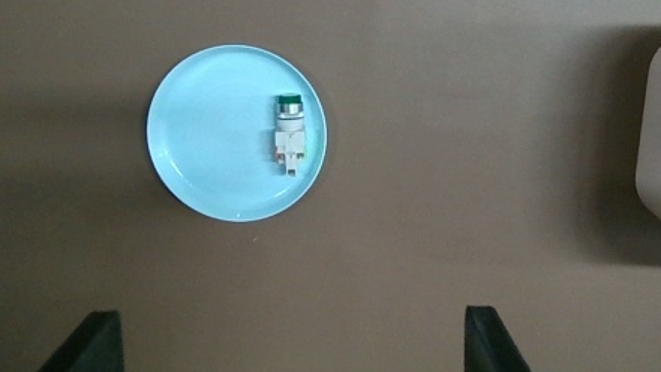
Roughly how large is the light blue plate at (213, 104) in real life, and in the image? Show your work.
Physical span ≈ 18.5 cm
Edge pixels: (147, 133), (326, 133)
Span in the image = 326 - 147 = 179 px
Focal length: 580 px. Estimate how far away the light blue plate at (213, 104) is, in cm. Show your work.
Depth = focal length × physical span / span in the image = 580 × 18.5 / 179 = 59.9 cm
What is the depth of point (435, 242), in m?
0.629
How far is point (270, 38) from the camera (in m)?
0.598
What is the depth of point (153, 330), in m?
0.652
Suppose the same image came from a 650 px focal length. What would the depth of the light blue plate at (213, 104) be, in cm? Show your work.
Depth = focal length × physical span / span in the image = 650 × 18.5 / 179 = 67.2 cm
